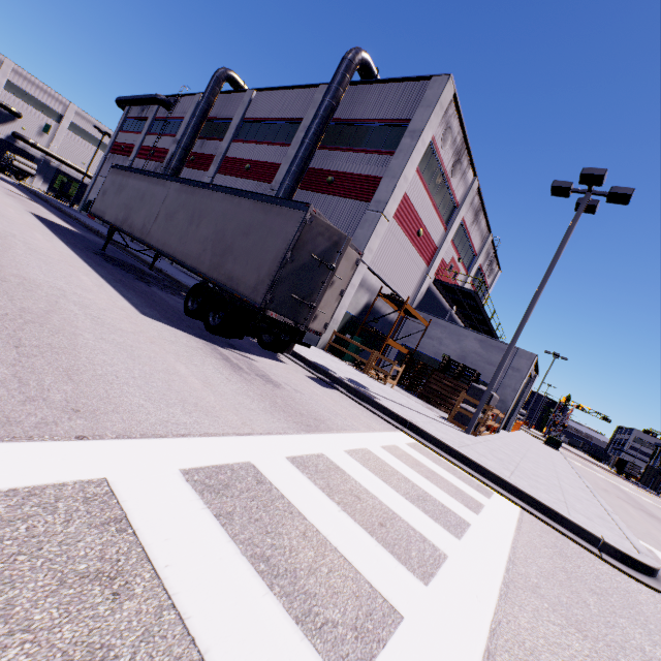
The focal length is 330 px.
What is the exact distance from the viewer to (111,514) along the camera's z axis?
2039mm

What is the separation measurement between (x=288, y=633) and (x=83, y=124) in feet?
255

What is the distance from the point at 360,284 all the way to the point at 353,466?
543 inches

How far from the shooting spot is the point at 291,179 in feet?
59.5

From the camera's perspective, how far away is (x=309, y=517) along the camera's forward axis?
2.99m

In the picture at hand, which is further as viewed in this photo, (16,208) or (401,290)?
(401,290)

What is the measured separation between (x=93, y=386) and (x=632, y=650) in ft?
20.5

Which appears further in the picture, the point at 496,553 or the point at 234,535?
the point at 496,553

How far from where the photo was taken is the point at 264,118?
2405cm

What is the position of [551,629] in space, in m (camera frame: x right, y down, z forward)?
(2.08, 2.82, 3.12)

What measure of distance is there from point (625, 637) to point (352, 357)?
14144mm

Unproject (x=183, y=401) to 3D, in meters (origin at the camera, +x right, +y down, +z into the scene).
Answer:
(-1.81, 0.87, 4.06)

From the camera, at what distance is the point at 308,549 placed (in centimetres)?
258

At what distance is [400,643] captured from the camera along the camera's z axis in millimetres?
2143

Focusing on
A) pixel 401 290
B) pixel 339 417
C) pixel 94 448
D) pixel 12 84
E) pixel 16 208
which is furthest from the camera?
pixel 12 84

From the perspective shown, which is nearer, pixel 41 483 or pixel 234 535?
pixel 41 483

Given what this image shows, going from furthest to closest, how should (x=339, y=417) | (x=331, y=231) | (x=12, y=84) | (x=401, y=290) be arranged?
(x=12, y=84)
(x=401, y=290)
(x=331, y=231)
(x=339, y=417)

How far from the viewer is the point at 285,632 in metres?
1.85

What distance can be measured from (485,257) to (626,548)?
2895 cm

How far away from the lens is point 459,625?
101 inches

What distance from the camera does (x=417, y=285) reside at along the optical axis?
2286cm

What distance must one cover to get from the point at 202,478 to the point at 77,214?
39678 mm

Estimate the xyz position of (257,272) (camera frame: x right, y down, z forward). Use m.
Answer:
(-1.84, -1.47, 8.35)
